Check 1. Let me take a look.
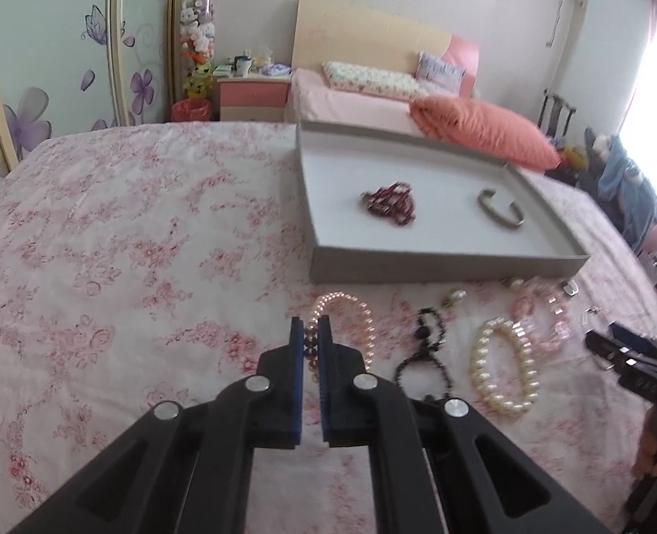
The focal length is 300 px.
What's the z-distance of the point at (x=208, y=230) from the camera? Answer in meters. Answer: About 0.213 m from the camera.
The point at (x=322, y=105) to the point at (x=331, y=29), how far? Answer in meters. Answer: Around 0.858 m.
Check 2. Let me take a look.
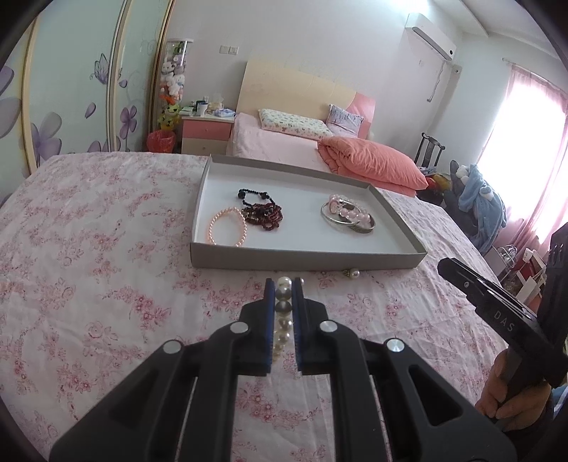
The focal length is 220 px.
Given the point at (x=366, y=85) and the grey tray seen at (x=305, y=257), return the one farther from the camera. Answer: The point at (x=366, y=85), by depth.
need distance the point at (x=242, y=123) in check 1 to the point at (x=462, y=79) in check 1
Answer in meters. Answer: The distance is about 2.308 m.
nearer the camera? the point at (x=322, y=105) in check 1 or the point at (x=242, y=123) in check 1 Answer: the point at (x=242, y=123) in check 1
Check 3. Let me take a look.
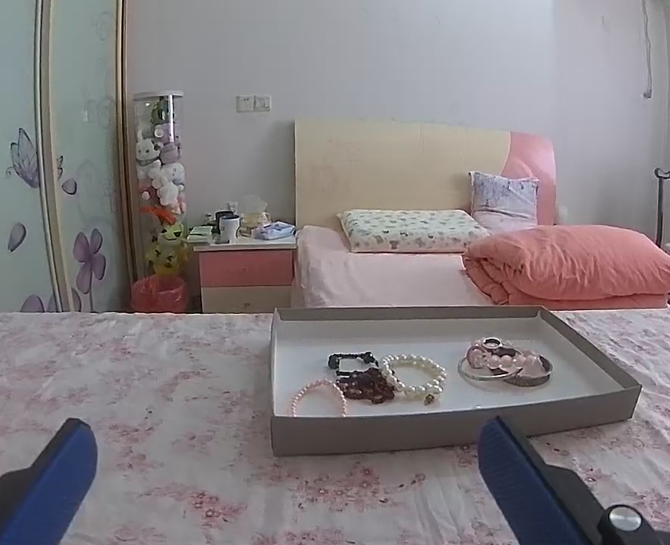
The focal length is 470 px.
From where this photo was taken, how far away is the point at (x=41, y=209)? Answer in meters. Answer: Somewhere near 1.347 m.
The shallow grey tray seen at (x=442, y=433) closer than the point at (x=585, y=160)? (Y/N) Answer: Y.
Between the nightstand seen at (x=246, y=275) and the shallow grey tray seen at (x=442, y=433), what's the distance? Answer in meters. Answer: 1.835 m or so.
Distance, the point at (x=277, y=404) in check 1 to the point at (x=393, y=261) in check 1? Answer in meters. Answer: approx 0.137 m
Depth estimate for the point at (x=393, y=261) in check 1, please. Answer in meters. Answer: Close to 0.189 m.
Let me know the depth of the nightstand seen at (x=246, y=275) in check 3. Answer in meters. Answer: It's roughly 2.086 m from the lens.
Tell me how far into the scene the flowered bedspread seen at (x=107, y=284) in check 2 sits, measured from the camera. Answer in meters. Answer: I'd say 0.154 m.
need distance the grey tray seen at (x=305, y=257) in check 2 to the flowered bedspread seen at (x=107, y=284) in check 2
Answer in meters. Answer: About 0.204 m.
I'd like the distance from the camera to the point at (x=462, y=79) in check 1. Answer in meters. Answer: It's about 1.838 m away.
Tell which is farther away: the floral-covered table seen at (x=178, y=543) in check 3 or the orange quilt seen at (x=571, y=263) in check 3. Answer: The orange quilt lies farther out.
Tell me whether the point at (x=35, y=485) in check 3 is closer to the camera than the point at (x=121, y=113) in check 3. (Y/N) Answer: Y.
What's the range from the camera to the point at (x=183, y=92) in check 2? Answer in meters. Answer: Estimated at 1.633 m.
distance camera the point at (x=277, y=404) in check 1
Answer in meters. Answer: Its depth is about 0.069 m.
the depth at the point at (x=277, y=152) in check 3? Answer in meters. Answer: I'd say 2.304 m.
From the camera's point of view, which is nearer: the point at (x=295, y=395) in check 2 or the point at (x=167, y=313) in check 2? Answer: The nearer one is the point at (x=295, y=395) in check 2.
